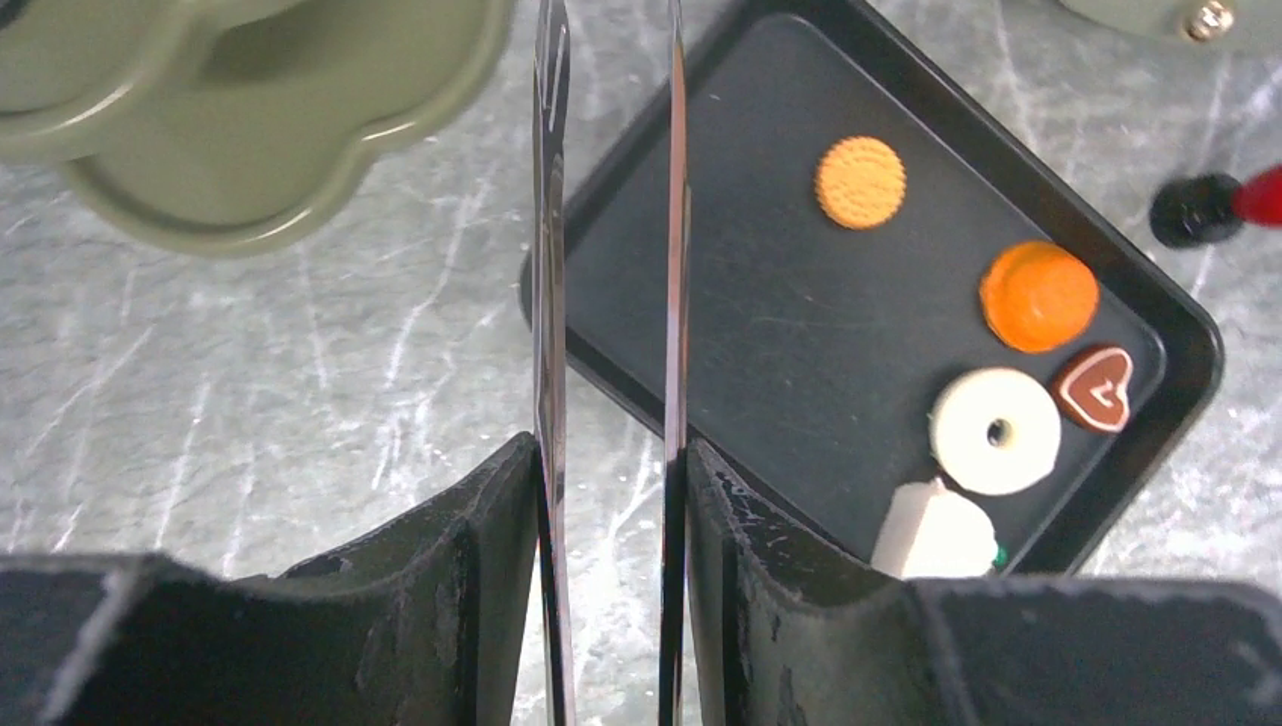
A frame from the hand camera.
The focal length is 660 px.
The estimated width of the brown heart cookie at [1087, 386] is 4 centimeters.
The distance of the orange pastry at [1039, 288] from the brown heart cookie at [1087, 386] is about 7 centimeters.
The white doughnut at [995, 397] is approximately 7 centimeters in width.
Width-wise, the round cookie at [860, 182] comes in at 5 centimeters.
